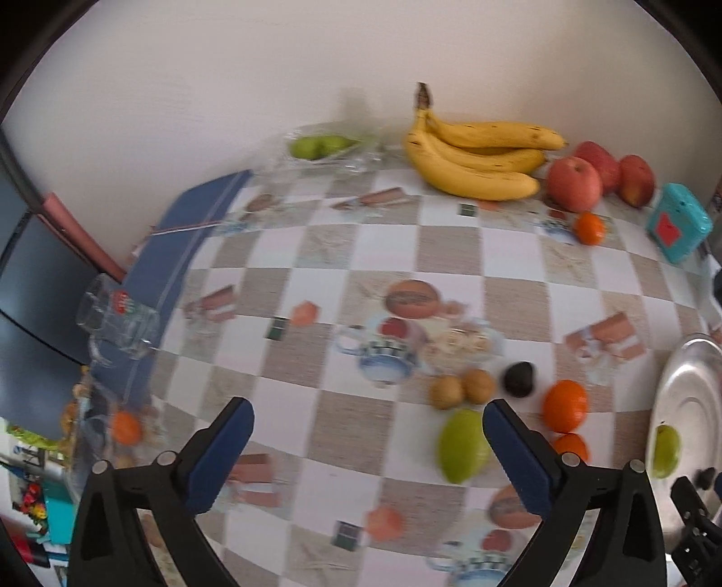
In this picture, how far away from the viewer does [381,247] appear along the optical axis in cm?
28.2

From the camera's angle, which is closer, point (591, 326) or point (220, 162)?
point (591, 326)

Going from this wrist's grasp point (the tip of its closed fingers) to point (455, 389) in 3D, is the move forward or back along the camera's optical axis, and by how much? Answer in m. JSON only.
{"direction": "forward", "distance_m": 0.056}

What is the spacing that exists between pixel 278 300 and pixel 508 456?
0.256 metres

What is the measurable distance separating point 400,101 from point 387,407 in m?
0.404

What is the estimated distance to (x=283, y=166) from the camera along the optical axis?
332mm

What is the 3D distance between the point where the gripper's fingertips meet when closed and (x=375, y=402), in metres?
0.091

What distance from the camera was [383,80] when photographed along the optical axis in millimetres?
289

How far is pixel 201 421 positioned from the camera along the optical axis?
236 millimetres

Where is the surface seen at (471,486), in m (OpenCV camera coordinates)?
(0.078, 0.125, 0.167)

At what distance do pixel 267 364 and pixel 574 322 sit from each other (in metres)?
0.291

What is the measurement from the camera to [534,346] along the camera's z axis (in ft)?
0.666

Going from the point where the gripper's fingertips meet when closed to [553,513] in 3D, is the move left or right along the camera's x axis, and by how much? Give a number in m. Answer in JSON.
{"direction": "right", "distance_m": 0.046}

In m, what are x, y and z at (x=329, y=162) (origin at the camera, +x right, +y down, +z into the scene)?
(-0.044, -0.189, 0.297)

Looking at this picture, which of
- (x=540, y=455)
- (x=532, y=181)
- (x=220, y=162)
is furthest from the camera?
(x=220, y=162)

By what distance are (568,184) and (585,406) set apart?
23.9 cm

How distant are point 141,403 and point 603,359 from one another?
52.1cm

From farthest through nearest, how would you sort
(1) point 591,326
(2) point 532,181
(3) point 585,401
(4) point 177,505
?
(2) point 532,181 → (1) point 591,326 → (3) point 585,401 → (4) point 177,505

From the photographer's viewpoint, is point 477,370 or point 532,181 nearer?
point 477,370

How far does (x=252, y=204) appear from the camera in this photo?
38.7 centimetres

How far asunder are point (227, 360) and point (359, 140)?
33.1 cm

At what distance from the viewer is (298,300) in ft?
0.906

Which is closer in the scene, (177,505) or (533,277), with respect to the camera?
(177,505)

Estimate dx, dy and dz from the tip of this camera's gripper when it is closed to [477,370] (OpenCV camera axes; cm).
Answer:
(8.2, 0.4, 5.9)

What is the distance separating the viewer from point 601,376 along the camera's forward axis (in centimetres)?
17.3

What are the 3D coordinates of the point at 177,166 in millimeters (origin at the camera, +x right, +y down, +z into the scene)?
(-440, -352, 463)

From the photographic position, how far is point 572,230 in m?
0.240
